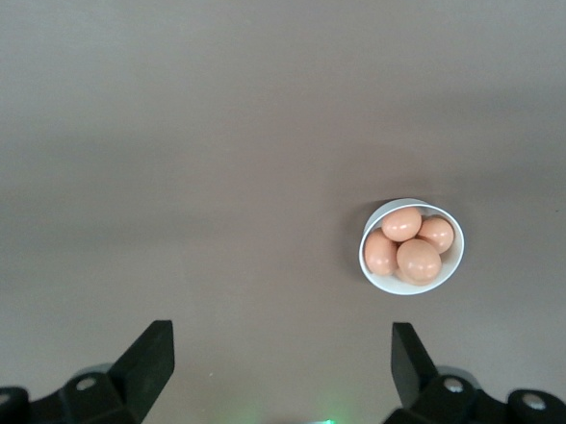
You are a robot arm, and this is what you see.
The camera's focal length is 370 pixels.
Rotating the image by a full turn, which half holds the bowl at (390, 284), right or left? right
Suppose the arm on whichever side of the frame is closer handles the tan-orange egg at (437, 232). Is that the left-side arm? no
